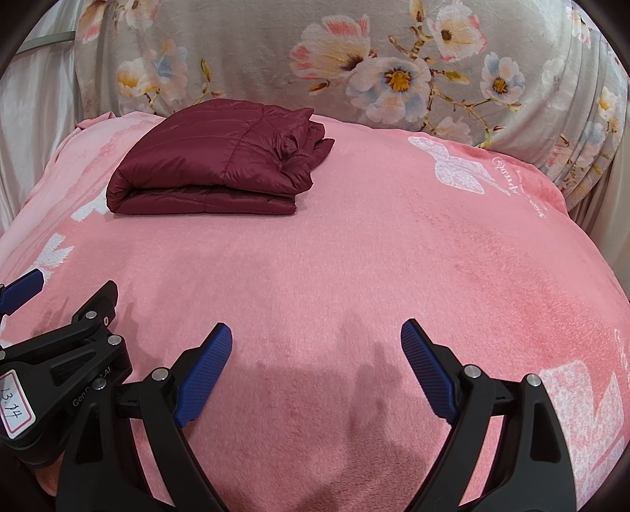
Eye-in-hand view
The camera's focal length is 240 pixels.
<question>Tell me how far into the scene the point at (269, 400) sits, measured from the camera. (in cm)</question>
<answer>About 11.3 cm</answer>
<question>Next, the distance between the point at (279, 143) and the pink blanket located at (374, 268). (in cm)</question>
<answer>About 17.1 cm</answer>
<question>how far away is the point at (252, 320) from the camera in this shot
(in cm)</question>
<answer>About 15.1 cm</answer>
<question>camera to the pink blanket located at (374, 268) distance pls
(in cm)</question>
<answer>About 19.9 cm</answer>
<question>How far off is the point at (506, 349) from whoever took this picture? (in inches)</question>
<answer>About 5.4 in</answer>
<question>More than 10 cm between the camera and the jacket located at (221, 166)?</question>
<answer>Yes</answer>
